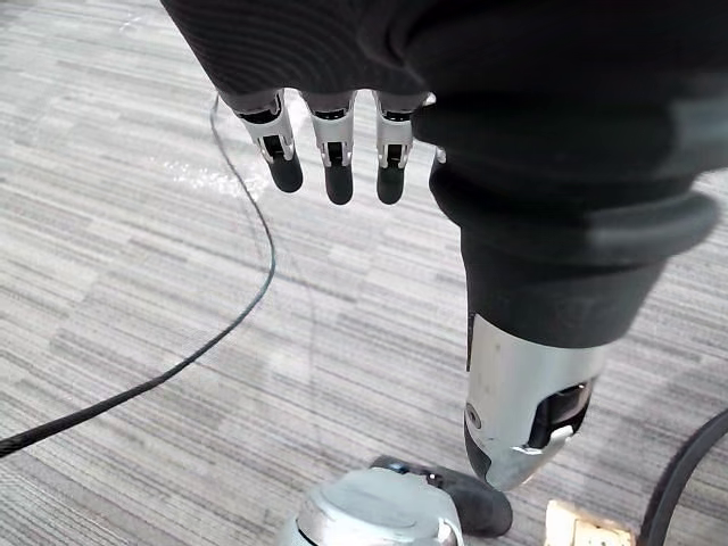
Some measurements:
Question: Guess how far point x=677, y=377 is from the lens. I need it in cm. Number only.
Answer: 52.2

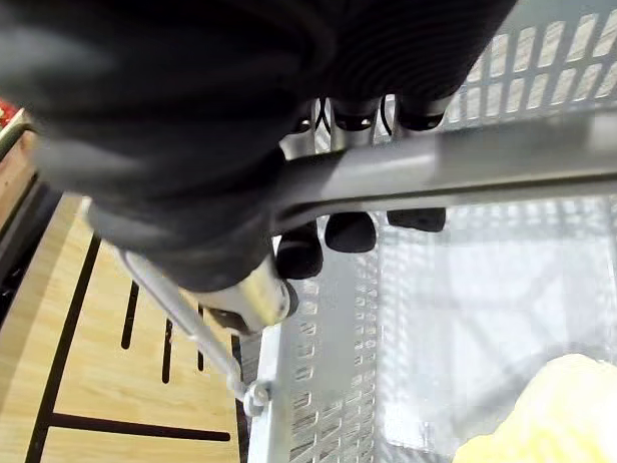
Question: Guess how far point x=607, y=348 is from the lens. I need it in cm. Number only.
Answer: 24.6

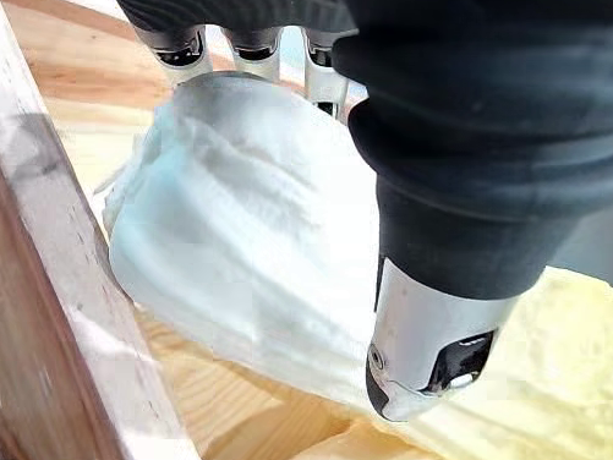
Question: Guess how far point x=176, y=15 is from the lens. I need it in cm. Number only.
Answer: 8.9

